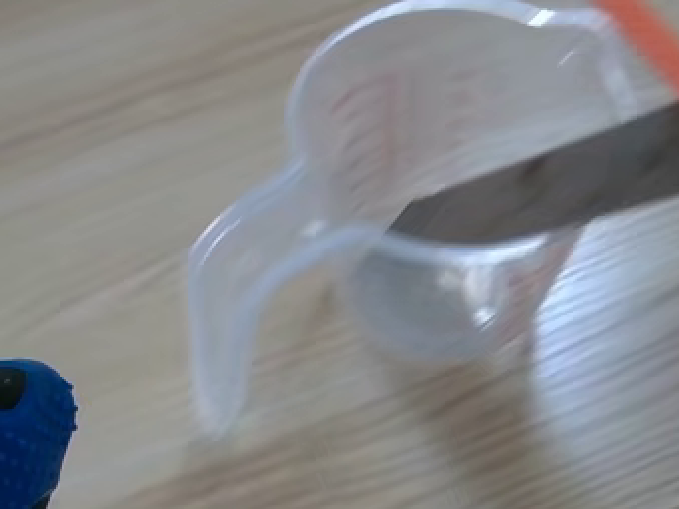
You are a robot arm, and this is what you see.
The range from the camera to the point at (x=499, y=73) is 9.9in.
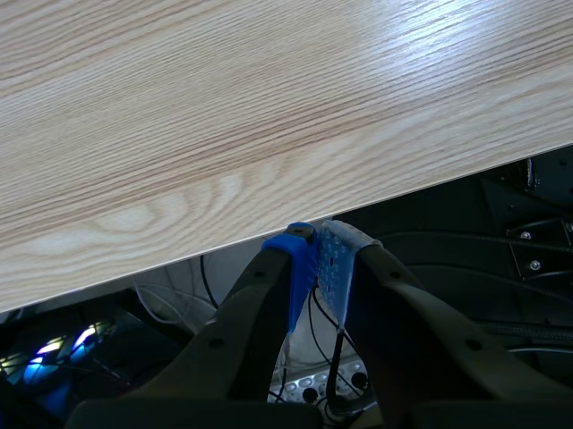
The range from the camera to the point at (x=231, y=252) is 37.2in.
